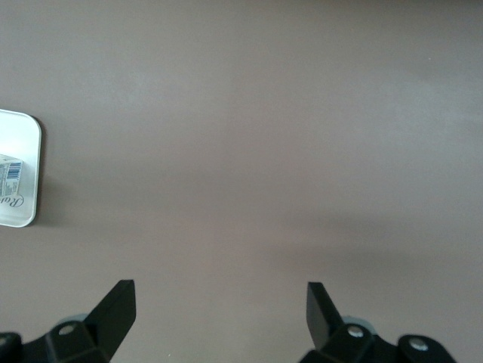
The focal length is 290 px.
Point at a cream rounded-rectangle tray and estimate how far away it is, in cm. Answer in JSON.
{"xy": [20, 134], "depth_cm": 54.5}
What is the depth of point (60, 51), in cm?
52.7
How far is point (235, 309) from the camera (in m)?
0.603
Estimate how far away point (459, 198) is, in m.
0.567
